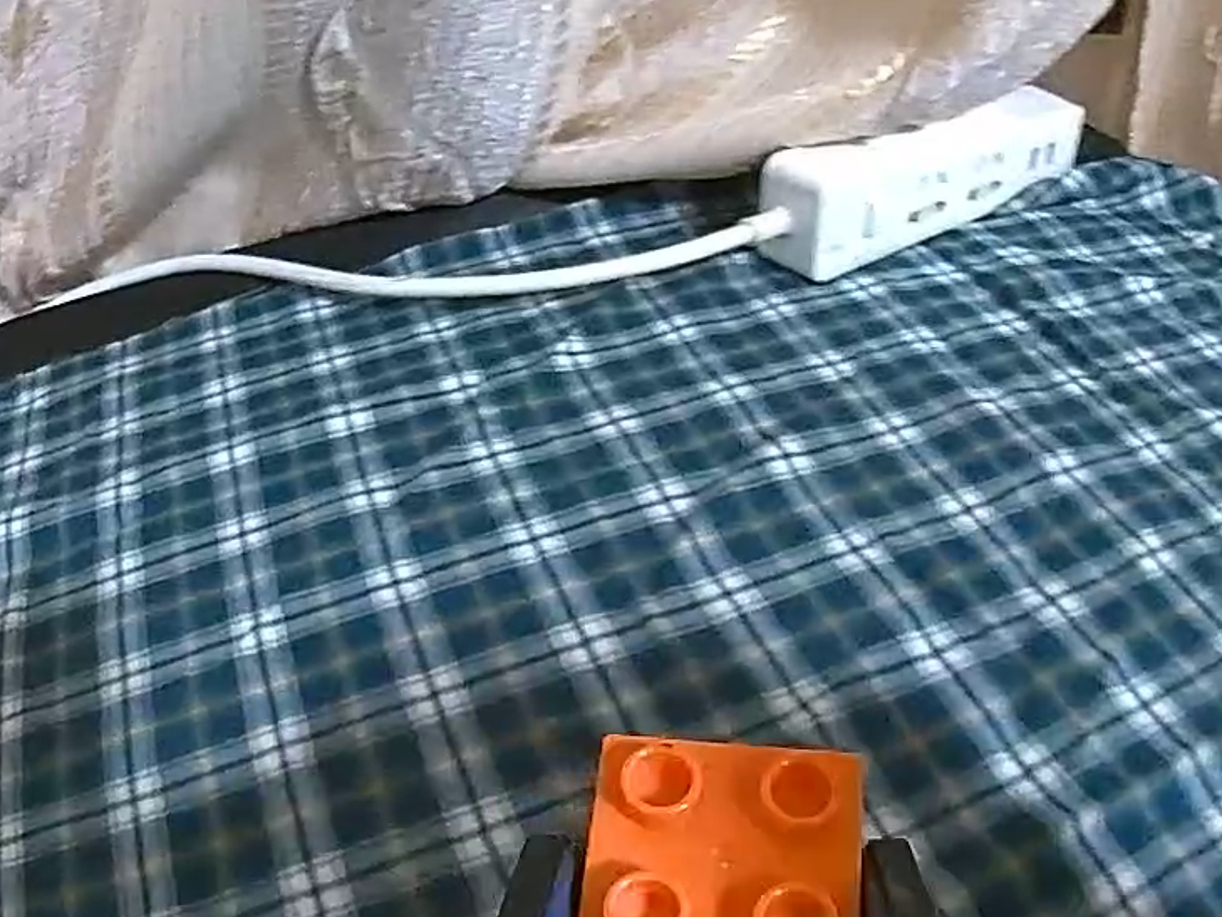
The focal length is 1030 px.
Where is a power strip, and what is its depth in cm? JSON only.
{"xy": [860, 198], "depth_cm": 35.7}
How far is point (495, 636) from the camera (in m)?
0.247
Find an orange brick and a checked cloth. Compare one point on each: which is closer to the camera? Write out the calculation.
Orange brick: pixel (721, 855), depth ≈ 11.2 cm
Checked cloth: pixel (59, 735), depth ≈ 21.8 cm
Depths: 11.2 < 21.8
Answer: orange brick
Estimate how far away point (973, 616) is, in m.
0.255
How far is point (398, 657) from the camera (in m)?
0.240
